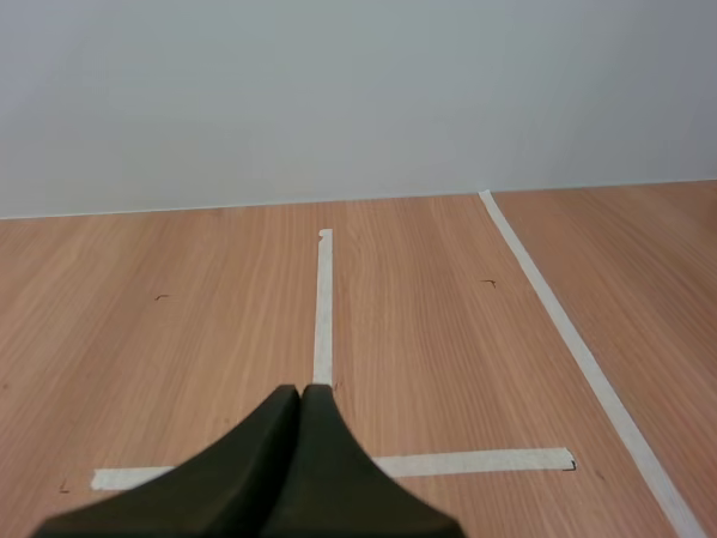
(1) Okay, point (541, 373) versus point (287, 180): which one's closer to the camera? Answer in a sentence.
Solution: Point (541, 373) is in front.
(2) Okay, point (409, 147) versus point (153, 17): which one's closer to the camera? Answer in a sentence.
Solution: Point (153, 17) is in front.
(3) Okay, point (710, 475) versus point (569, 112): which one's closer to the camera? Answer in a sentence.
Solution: Point (710, 475) is in front.
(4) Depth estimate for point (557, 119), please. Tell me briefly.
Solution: 17.3 in from the camera.
